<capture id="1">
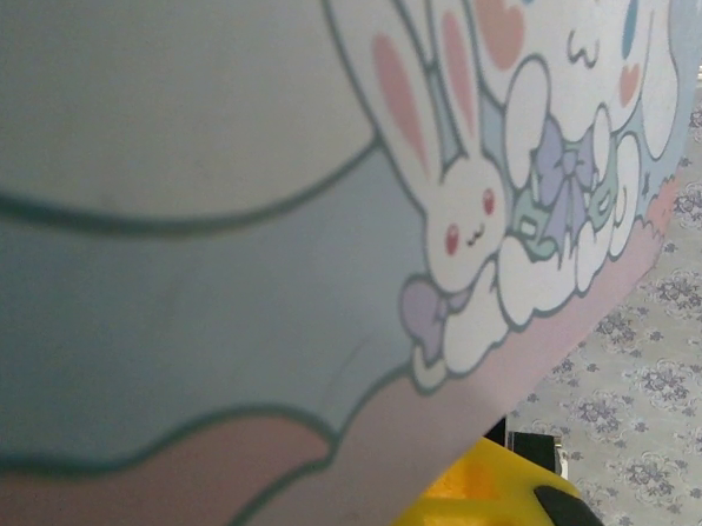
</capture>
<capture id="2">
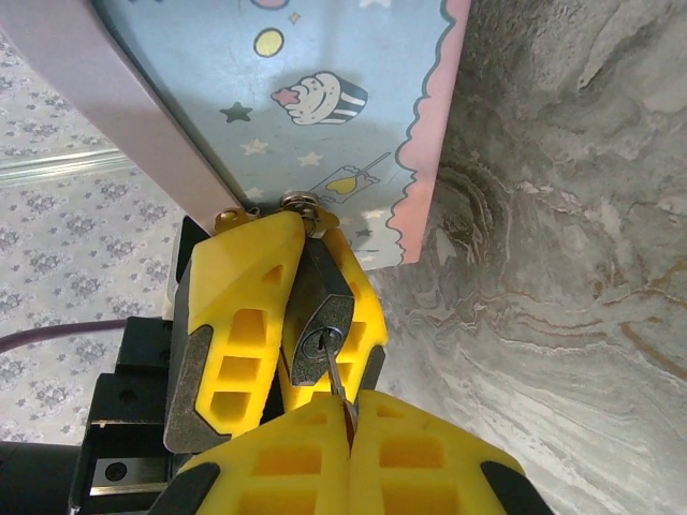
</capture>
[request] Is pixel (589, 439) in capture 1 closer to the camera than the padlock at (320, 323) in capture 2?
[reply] no
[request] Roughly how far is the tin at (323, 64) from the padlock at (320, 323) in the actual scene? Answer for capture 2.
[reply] roughly 2.4 inches
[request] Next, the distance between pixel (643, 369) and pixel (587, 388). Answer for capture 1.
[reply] roughly 2.8 inches
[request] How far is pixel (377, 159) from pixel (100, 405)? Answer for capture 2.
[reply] roughly 4.7 inches
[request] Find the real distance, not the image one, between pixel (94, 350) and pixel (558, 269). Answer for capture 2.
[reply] roughly 30.9 inches
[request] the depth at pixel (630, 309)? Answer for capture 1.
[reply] roughly 23.7 inches
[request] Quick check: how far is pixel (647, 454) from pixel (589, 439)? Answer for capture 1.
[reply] roughly 2.5 inches
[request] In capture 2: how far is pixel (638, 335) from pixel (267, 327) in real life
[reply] roughly 3.6 inches
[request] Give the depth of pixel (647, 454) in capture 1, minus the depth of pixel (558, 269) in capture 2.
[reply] 17.4 inches
